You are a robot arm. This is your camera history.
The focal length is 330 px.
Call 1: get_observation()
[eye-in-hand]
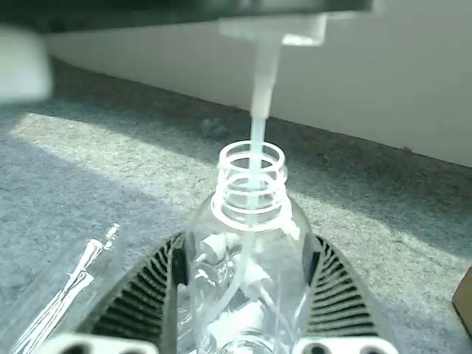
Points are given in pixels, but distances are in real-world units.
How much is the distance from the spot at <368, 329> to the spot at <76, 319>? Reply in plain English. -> The Euclidean distance from the spot at <368, 329> to the spot at <76, 319> measures 8.4 inches.
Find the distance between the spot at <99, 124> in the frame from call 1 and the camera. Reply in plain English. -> The spot at <99, 124> in the frame from call 1 is at a depth of 17.7 inches.
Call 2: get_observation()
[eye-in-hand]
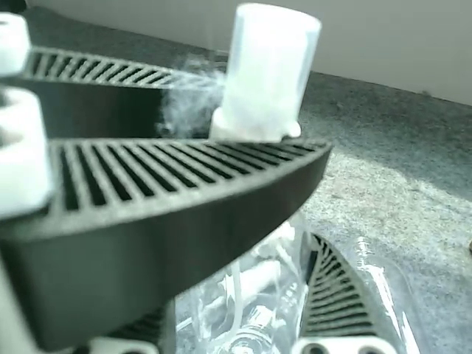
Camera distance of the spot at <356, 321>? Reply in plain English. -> From the viewpoint of this photo, the spot at <356, 321> is 3.2 inches away.
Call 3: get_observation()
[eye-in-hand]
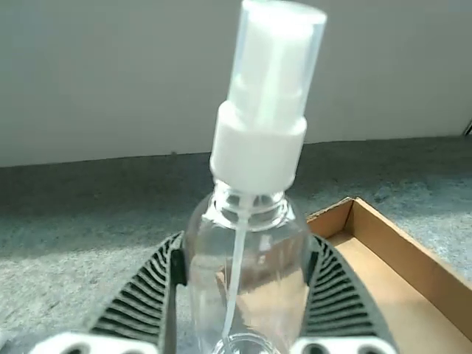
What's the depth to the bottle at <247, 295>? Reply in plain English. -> The bottle at <247, 295> appears at a camera distance of 3.9 inches.
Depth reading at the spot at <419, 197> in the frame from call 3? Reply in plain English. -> The depth of the spot at <419, 197> in the frame from call 3 is 15.1 inches.
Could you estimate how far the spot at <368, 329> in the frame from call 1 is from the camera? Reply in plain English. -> The spot at <368, 329> in the frame from call 1 has a depth from the camera of 3.2 inches.
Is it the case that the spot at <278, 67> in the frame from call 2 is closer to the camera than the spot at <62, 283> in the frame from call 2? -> No.
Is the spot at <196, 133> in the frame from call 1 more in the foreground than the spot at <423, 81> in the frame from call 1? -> No.
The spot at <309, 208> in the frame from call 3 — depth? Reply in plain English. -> By my estimate, the spot at <309, 208> in the frame from call 3 is 14.6 inches from the camera.
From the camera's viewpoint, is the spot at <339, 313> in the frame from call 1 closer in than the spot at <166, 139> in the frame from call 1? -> Yes.
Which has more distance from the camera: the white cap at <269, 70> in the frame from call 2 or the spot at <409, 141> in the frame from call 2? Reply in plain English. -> Seen from the camera, of the spot at <409, 141> in the frame from call 2 and the white cap at <269, 70> in the frame from call 2 the further one is the spot at <409, 141> in the frame from call 2.
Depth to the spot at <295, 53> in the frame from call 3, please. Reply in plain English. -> The spot at <295, 53> in the frame from call 3 is at a depth of 2.6 inches.
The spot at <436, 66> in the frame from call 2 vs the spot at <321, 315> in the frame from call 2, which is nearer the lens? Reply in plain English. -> Comparing the spot at <436, 66> in the frame from call 2 with the spot at <321, 315> in the frame from call 2, the nearer to the camera is the spot at <321, 315> in the frame from call 2.
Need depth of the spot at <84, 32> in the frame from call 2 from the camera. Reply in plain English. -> The spot at <84, 32> in the frame from call 2 appears at a camera distance of 21.5 inches.
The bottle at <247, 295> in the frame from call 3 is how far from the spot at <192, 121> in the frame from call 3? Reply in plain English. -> The 3D distance between the spot at <192, 121> in the frame from call 3 and the bottle at <247, 295> in the frame from call 3 comes to 13.8 inches.
